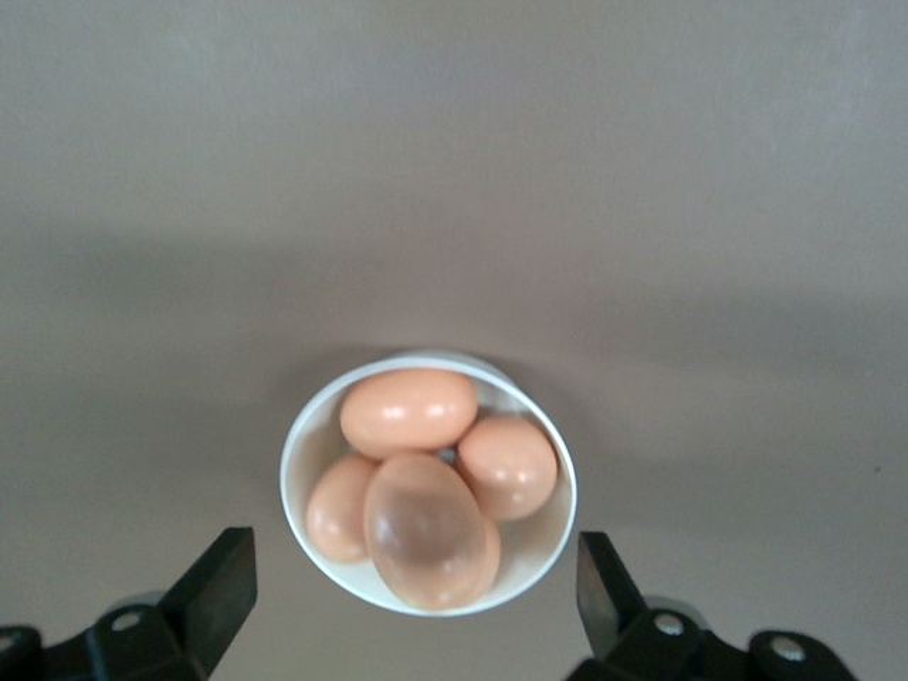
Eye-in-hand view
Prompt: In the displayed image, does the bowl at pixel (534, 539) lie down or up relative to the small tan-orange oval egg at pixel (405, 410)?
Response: Down

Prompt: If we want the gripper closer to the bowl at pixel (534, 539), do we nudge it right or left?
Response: Right

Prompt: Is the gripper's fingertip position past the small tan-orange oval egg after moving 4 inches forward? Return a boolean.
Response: True

